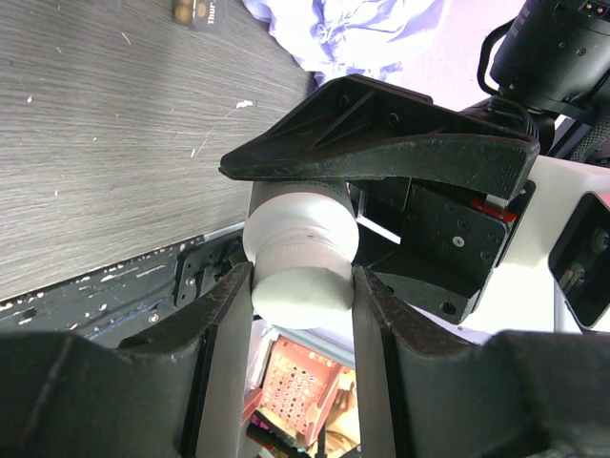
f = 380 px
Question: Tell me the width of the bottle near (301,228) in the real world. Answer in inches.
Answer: 1.8

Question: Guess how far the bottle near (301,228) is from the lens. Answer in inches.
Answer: 5.6

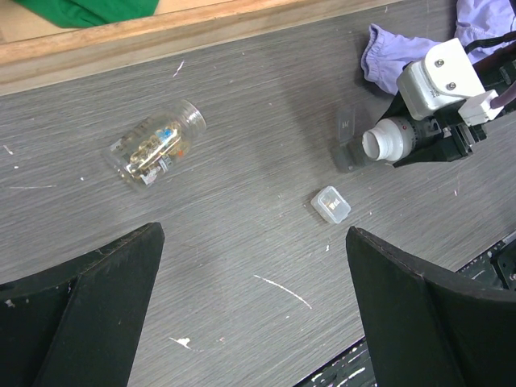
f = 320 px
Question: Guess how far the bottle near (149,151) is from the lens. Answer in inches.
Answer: 11.1

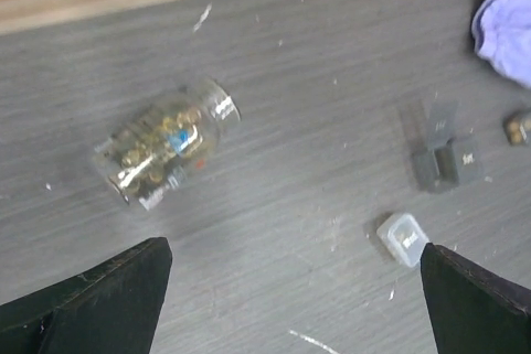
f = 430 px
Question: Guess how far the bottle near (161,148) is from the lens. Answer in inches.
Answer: 10.1

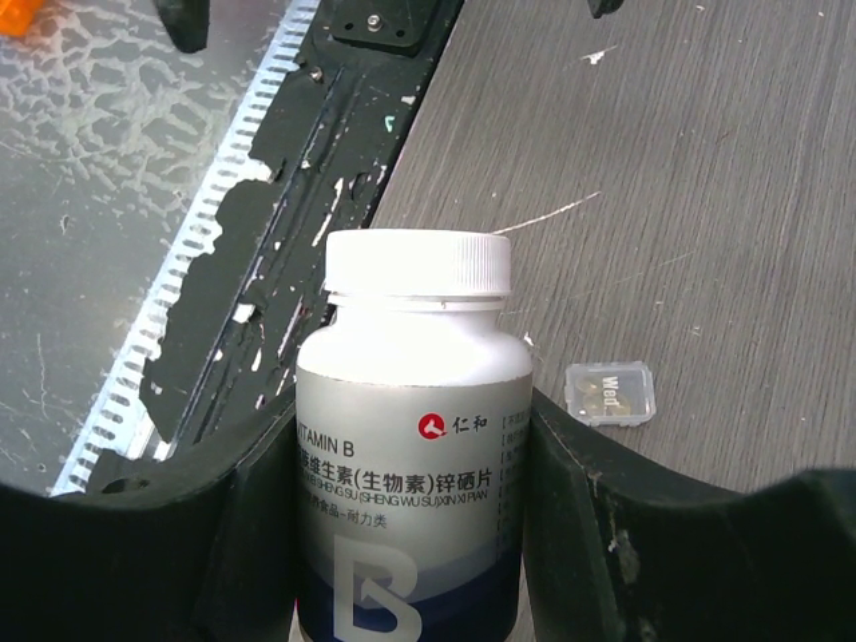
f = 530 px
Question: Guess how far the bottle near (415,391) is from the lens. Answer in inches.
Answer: 3.5

